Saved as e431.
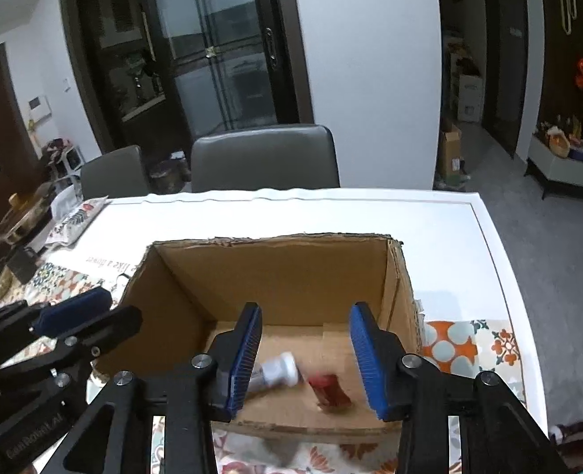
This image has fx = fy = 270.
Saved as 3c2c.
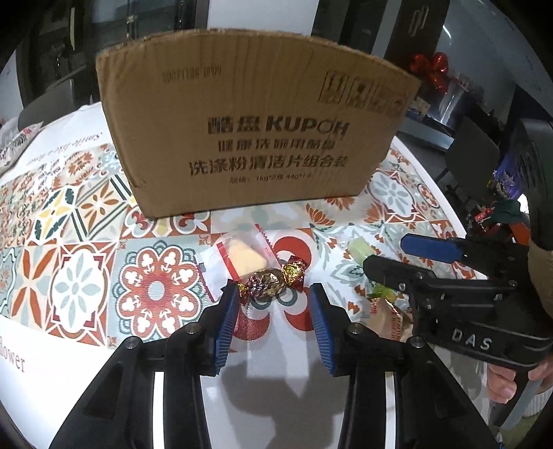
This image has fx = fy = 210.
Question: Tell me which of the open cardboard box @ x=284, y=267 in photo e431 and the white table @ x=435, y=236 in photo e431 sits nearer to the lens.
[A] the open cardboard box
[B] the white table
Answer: [A] the open cardboard box

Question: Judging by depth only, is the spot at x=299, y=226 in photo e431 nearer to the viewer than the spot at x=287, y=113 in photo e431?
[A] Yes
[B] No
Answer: [A] Yes

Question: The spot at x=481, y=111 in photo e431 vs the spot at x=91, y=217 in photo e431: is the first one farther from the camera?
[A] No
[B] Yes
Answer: [B] Yes

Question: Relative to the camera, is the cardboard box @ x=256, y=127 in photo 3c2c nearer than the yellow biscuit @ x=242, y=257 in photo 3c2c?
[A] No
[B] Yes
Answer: [B] Yes

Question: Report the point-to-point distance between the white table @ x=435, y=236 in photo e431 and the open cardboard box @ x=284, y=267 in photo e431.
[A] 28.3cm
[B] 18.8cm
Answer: [A] 28.3cm

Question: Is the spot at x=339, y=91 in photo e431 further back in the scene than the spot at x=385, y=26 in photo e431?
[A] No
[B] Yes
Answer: [B] Yes

